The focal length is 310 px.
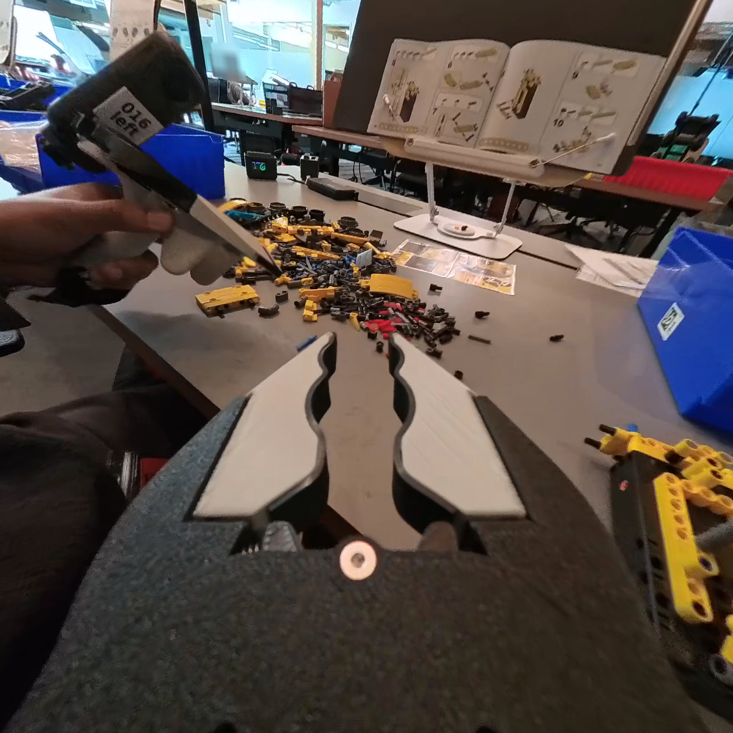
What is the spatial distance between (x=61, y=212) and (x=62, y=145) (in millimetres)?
67

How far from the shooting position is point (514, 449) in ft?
0.255

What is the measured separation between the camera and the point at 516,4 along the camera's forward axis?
411 millimetres

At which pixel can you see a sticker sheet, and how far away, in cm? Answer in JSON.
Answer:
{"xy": [456, 265], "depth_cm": 48.4}

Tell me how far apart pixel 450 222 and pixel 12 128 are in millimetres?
718

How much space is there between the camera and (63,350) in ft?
3.237

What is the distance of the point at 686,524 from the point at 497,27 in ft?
2.000

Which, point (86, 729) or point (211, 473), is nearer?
point (86, 729)

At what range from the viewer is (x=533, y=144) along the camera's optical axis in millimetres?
427

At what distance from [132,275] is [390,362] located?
0.245 m

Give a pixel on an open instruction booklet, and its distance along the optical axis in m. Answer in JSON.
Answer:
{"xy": [515, 99], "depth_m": 0.421}

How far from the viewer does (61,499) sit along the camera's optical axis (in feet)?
0.617

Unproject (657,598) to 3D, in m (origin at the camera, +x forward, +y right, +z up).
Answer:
(0.136, 0.129, -0.103)

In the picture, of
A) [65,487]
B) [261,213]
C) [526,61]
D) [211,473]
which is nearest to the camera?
[211,473]

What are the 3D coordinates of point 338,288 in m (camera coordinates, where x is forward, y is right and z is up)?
(0.363, -0.034, 0.092)

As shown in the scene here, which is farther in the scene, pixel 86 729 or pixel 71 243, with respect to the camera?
pixel 71 243

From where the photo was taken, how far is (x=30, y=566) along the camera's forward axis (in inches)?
6.06

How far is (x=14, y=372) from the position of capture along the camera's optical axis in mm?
878

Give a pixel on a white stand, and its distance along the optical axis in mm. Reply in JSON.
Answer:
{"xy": [456, 234], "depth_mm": 587}

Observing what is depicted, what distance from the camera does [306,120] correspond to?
7.622 feet
